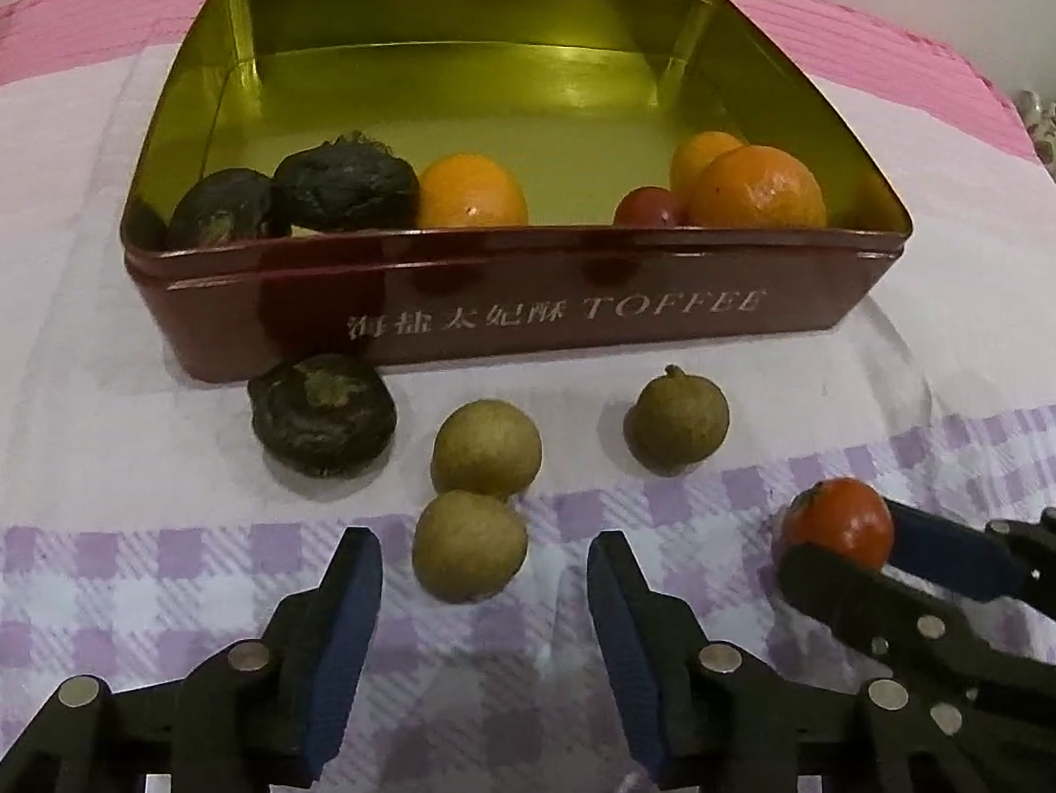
[INFO] width of the round tan-green fruit seen at column 470, row 539: 0.024 m
[INFO] sensor-to-round tan-green fruit seen at column 470, row 539 distance: 0.121 m
